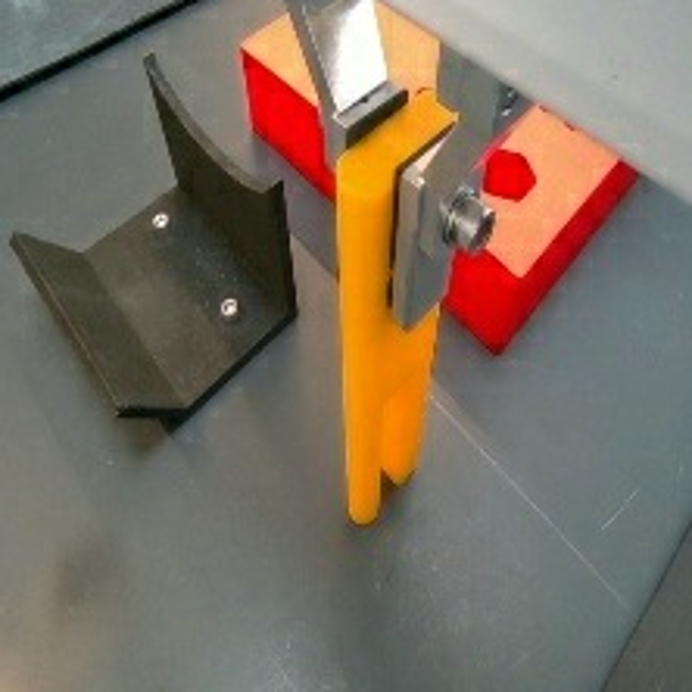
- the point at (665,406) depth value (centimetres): 26.0
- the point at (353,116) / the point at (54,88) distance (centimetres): 38.3
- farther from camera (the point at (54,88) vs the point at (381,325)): point at (54,88)
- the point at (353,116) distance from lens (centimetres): 12.6
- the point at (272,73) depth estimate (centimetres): 32.2
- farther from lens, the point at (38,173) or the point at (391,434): point at (38,173)
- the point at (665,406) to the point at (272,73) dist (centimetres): 28.0
